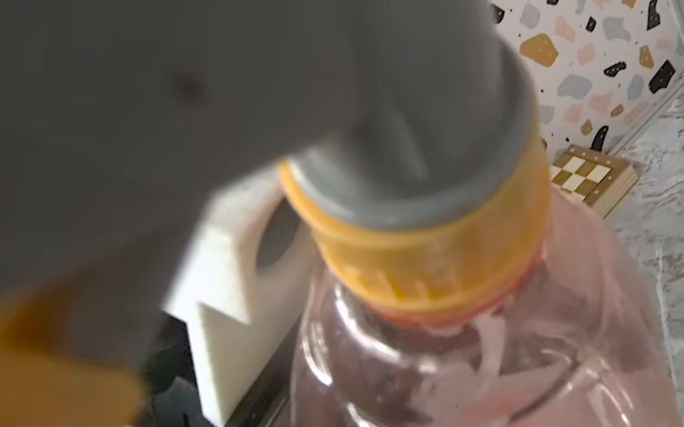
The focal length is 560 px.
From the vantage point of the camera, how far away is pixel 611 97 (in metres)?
0.787

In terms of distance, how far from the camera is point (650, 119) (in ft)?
2.395

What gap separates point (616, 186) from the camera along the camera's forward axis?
0.651m

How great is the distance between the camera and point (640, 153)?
689 millimetres

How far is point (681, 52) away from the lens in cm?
78.8

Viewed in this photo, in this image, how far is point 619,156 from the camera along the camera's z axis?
71.3 centimetres
